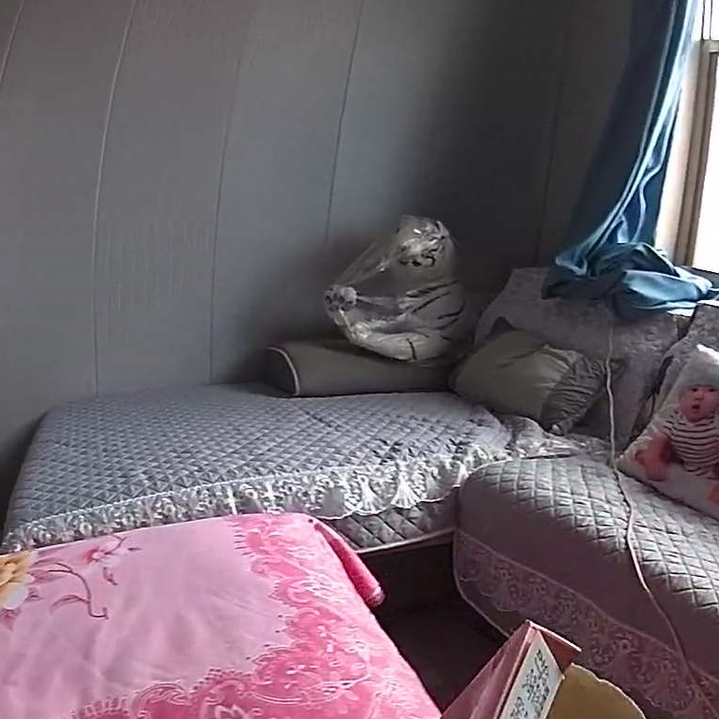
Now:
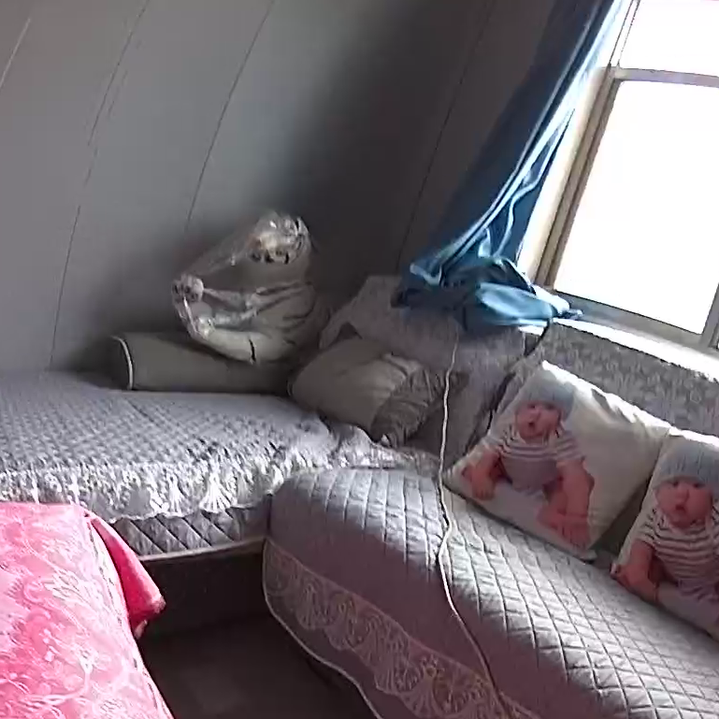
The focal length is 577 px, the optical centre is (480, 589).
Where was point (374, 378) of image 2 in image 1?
[538, 369]
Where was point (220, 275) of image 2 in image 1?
[370, 282]
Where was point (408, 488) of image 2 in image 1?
[587, 475]
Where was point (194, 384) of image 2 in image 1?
[360, 387]
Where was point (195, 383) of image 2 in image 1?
[361, 386]
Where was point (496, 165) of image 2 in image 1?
[620, 151]
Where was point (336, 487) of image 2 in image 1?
[521, 478]
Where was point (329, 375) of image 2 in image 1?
[491, 369]
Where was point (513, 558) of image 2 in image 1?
[693, 537]
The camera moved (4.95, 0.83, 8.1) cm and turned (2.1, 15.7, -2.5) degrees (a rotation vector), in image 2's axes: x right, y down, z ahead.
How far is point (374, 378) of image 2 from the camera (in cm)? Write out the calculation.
Match in image 1: (538, 369)
Lens distortion: too large to triangulate
Estimated depth ≈ 153.4 cm
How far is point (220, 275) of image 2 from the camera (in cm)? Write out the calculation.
Match in image 1: (370, 282)
Lens distortion: too large to triangulate
Estimated depth ≈ 140.1 cm
